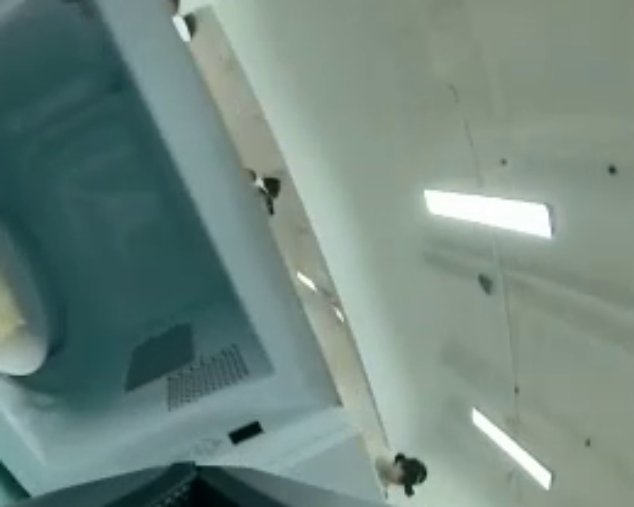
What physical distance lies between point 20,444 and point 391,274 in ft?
15.24

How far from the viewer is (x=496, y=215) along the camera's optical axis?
2.57 m

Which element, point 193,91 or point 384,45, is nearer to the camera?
point 193,91

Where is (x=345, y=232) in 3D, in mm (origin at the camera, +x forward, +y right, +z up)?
(4340, 324, 238)

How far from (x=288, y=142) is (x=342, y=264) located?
1515 millimetres

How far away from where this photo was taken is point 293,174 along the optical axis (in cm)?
398.4

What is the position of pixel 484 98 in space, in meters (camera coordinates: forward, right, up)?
(3.205, 1.504, 1.340)

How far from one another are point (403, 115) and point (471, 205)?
1921 mm

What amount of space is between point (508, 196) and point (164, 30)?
3.78 m

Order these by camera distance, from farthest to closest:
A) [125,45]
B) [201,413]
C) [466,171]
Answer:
[466,171], [201,413], [125,45]

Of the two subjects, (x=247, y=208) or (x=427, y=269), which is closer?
(x=247, y=208)

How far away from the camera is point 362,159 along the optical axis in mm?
4242

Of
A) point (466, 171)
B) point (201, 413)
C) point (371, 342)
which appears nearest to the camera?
point (201, 413)

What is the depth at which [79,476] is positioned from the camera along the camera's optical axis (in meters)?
0.18

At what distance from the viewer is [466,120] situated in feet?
11.46

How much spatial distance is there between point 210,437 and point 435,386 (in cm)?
575.5

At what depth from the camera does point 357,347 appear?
472.0 cm

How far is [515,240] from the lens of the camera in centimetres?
352.1

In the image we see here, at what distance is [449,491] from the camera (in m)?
4.59

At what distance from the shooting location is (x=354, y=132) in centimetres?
414.6

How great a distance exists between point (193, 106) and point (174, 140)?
0.02 meters

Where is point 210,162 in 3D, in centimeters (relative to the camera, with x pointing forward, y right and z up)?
(19.2, -5.6, 5.1)

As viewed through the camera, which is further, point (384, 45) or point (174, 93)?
point (384, 45)
